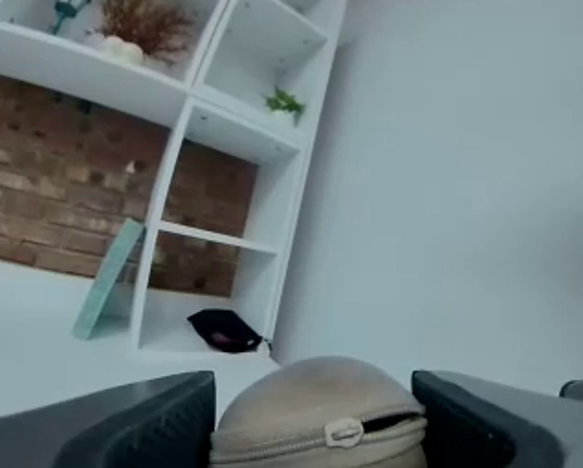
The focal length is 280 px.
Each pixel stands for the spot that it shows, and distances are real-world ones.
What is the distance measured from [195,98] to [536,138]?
0.672m

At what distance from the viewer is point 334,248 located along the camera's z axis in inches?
31.17

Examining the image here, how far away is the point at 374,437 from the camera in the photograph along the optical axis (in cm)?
6.9

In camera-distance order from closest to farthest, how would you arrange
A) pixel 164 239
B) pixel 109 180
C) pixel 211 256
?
1. pixel 109 180
2. pixel 164 239
3. pixel 211 256

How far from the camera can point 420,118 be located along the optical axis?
0.644m

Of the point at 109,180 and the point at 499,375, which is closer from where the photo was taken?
the point at 499,375

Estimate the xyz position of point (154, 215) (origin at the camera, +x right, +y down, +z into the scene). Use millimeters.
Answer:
(-244, -33, 472)

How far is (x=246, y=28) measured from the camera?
0.668 meters

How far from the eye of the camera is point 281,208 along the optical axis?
64.1 cm

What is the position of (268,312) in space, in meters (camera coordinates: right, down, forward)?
(-0.052, 0.175, 0.601)

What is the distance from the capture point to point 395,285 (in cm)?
61.2

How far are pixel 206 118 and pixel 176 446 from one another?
1.942 ft

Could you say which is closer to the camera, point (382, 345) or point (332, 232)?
point (382, 345)

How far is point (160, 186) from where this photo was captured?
474 millimetres

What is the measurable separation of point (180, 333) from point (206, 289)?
0.268 m

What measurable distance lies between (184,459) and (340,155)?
2.864 feet

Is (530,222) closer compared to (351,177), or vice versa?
(530,222)

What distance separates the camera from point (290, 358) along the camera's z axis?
2.745 feet

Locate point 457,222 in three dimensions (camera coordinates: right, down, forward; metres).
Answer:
(0.347, -0.024, 0.523)

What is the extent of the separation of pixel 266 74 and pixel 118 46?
1.552 feet

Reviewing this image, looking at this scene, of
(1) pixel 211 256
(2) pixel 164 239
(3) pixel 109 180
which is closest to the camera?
(3) pixel 109 180

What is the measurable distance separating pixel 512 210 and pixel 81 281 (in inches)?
39.68

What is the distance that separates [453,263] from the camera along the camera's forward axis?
1.685 ft
